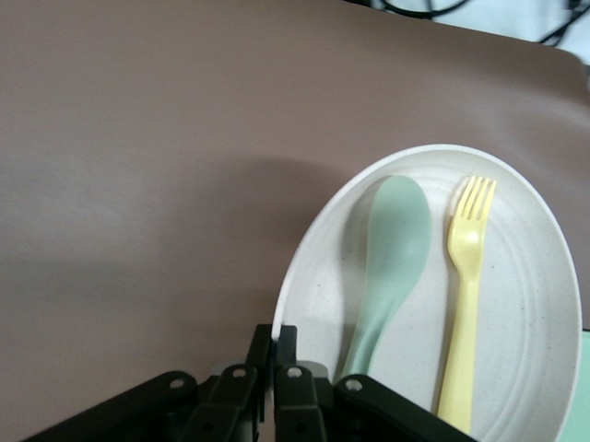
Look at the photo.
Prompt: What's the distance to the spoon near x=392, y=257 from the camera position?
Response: 18.8 centimetres or so.

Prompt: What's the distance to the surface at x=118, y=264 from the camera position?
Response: 28.1 centimetres or so.

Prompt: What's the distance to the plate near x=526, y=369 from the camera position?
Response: 21.8 centimetres or so.

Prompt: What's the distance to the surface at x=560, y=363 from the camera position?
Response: 21.4 centimetres or so.

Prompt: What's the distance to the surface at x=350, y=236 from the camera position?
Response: 18.9 centimetres or so.

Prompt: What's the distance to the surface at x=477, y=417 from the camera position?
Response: 21.4 centimetres or so.

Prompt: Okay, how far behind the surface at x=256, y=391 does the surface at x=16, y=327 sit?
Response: Approximately 15.1 centimetres.

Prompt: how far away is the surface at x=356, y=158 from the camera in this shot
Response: The camera is 31.0 centimetres from the surface at x=356, y=158.

